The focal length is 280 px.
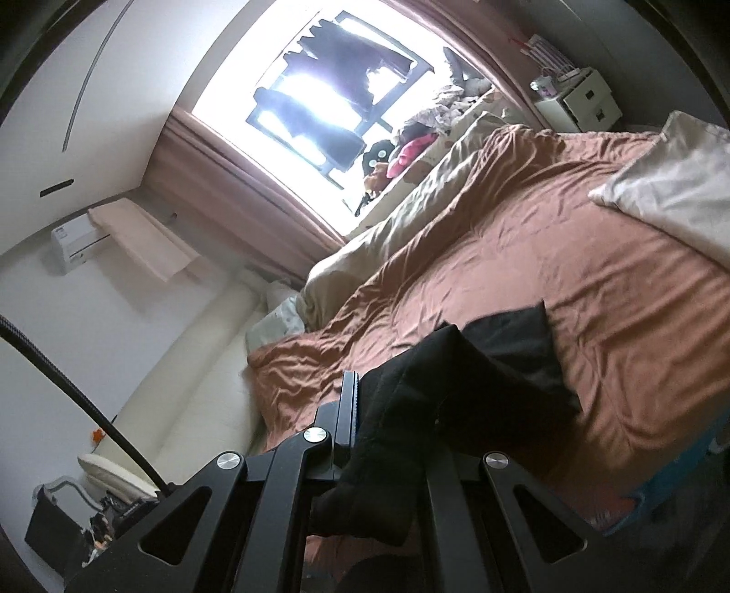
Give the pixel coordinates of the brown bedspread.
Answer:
[569, 255]

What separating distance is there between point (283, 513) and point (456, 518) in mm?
38

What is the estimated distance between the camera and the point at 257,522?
0.151 feet

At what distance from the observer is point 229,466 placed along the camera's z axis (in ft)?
0.20

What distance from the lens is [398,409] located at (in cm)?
8.4

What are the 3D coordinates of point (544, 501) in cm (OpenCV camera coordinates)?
(4.8, 4.9, 4.8)

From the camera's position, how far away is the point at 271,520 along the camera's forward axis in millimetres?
47

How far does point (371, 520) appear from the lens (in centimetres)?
5.8

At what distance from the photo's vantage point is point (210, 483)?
0.05 metres

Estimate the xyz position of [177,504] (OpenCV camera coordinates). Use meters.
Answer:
(-0.044, 0.047, 0.046)

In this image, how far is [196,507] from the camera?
0.05 metres

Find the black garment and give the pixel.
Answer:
(514, 351)

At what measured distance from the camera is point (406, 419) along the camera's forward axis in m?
0.08
